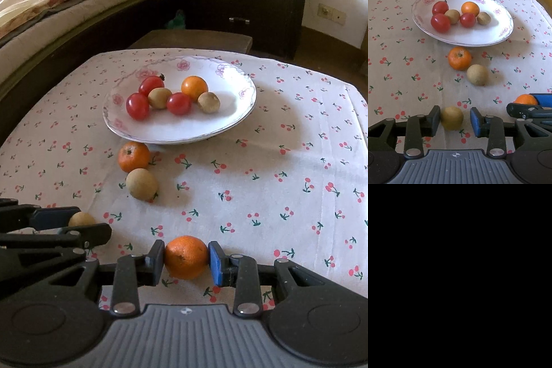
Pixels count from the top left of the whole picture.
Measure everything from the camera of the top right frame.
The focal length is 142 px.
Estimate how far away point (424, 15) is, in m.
0.23
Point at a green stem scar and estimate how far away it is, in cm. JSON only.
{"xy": [460, 55], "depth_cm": 19.2}
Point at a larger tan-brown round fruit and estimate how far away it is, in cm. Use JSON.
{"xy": [477, 75], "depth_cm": 18.1}
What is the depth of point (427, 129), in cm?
10.2
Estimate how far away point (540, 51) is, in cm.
25.5
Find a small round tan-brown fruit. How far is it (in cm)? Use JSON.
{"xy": [452, 117], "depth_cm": 14.2}
